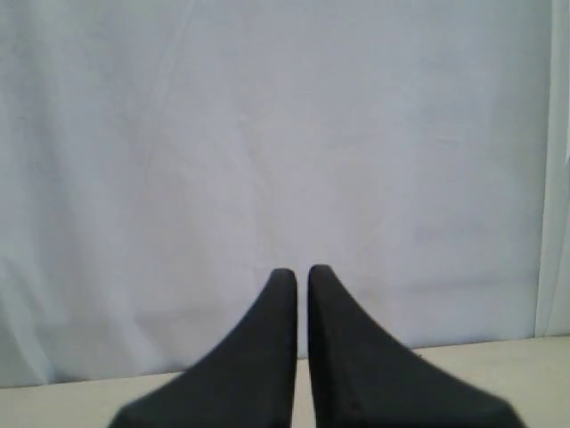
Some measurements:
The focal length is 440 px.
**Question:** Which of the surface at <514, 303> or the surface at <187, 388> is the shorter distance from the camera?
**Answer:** surface at <187, 388>

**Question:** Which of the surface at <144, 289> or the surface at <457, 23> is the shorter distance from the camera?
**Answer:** surface at <457, 23>

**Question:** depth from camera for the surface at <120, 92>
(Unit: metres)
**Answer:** 0.679

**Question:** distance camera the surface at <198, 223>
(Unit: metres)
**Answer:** 0.729

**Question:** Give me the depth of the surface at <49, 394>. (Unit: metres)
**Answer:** 0.777

